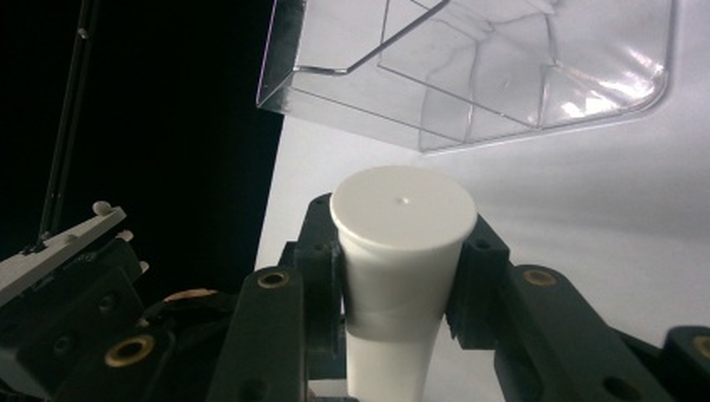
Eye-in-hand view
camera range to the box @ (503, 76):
174 millimetres.
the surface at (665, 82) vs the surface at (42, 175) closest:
The surface at (665, 82).
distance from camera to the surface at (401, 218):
74 millimetres.
